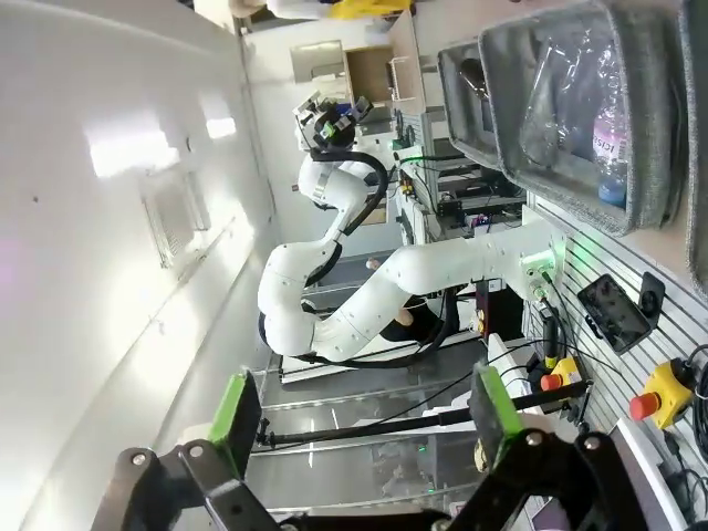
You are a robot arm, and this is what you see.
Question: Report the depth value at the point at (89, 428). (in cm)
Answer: 190

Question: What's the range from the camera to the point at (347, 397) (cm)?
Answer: 402

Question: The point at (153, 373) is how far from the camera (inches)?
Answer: 104

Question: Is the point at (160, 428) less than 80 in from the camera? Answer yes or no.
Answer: no

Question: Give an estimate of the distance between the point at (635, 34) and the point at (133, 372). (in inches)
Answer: 117

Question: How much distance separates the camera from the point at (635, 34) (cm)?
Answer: 22

